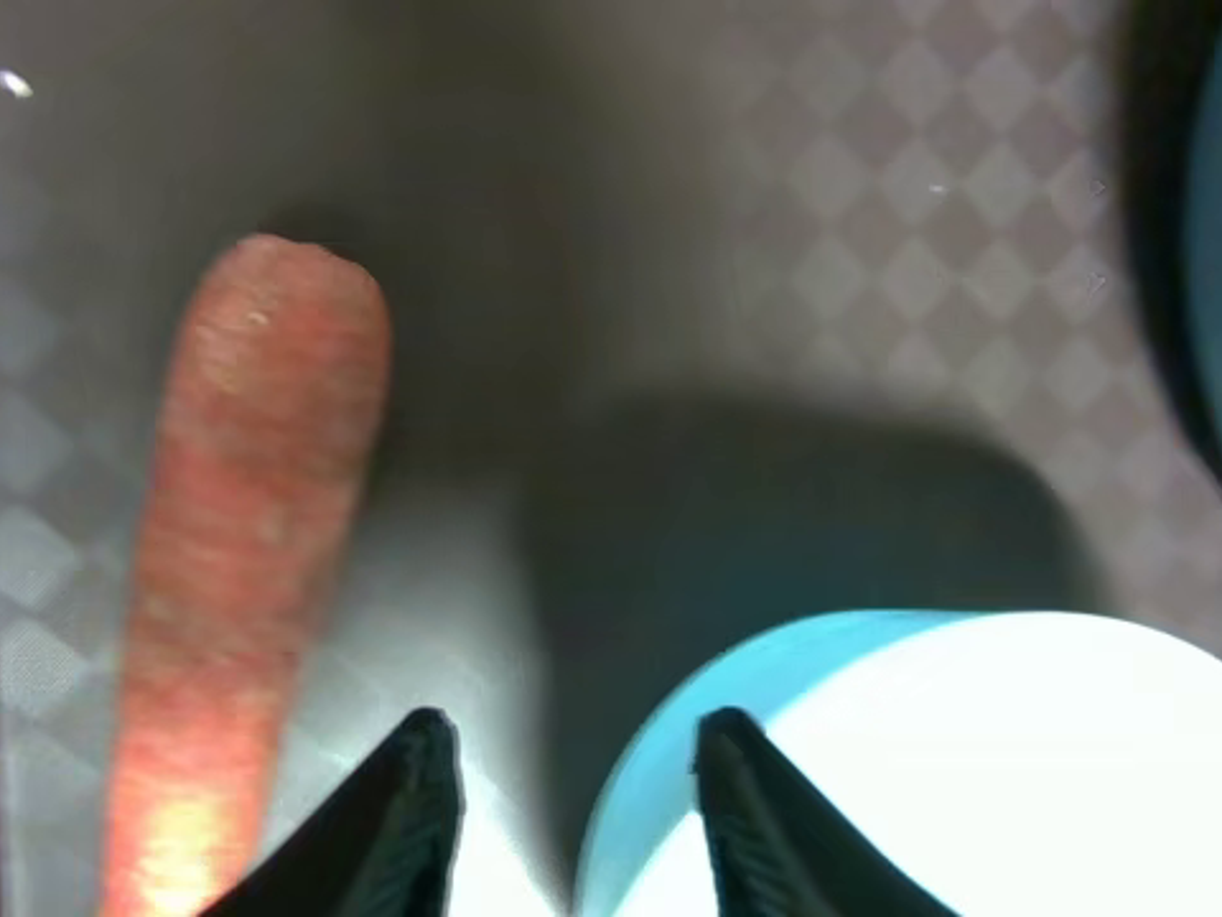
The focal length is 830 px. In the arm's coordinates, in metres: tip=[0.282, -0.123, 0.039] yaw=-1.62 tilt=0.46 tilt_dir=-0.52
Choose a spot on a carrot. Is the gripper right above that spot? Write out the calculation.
Carrot: pixel (276, 383)
Going straight down, the gripper lands at: (503, 644)
Offset right in the picture ≈ -0.033 m
Offset up in the picture ≈ 0.042 m
Picture right, in the arm's axes = (cos(yaw), sin(yaw)) = (cos(-1.62), sin(-1.62)) = (-0.049, -0.999)
Picture up, in the arm's axes = (-sin(yaw), cos(yaw)) = (0.999, -0.049)
Move = offset right · picture right + offset up · picture up = -0.033 · (-0.049, -0.999) + 0.042 · (0.999, -0.049) = (0.044, 0.031) m
Target = tip + move = (0.282, -0.123) + (0.044, 0.031) = (0.326, -0.092) m
Length of the move = √(0.044² + 0.031²) = 0.054 m
Lined up (within 0.02 m)? 0.054 ≥ 0.02, so no
